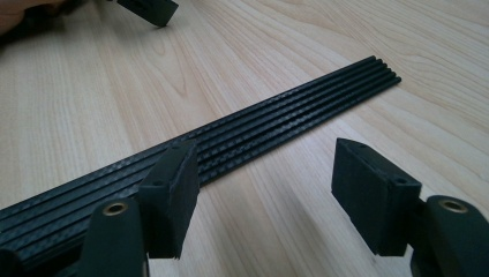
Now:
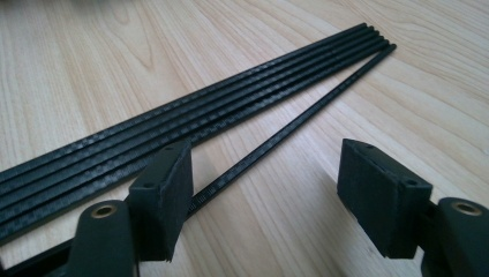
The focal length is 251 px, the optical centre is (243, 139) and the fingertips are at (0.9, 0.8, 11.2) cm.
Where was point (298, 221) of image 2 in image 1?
[311, 233]
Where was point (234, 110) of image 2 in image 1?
[257, 134]
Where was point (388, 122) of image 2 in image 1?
[392, 148]
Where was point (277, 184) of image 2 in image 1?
[293, 200]
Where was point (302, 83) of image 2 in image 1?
[316, 111]
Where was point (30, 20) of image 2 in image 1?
[84, 52]
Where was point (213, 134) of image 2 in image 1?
[240, 156]
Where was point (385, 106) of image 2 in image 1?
[390, 132]
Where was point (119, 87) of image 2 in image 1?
[158, 111]
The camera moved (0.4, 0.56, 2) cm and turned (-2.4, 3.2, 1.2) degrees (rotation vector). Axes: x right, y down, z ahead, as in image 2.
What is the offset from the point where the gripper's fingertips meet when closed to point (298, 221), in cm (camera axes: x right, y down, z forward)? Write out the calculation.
Match in image 1: (311, 233)
Lens distortion: small
With the camera's turn undone = (311, 233) rotated by (2.4, -3.2, -1.2) degrees = (297, 219)
Disparity in y = 219 - 221 = -2 px, too small to triangulate
Estimated depth ≈ 9.9 cm
Right of the camera = (x - centre x) × depth / focal length = (298 - 243) × 9.9 / 251 = 2.2 cm
Down from the camera = (y - centre y) × depth / focal length = (221 - 139) × 9.9 / 251 = 3.2 cm
Offset = (right, down, depth) - fingertips = (2.2, 3.2, 9.9) - (0.9, 0.8, 11.2) = (1.3, 2.4, -1.3) cm
Between the fingers? no
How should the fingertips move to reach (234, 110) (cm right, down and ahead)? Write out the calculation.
Match in image 1: (257, 134)
Lens distortion: small, but there's too little parallax to triangulate reliably
Estimated depth ≈ 12.2 cm
Right of the camera = (x - centre x) × depth / focal length = (234 - 243) × 12.2 / 251 = -0.4 cm
Down from the camera = (y - centre y) × depth / focal length = (110 - 139) × 12.2 / 251 = -1.4 cm
Offset = (right, down, depth) - fingertips = (-0.4, -1.4, 12.2) - (0.9, 0.8, 11.2) = (-1.3, -2.2, 1.0) cm
Between the fingers? no
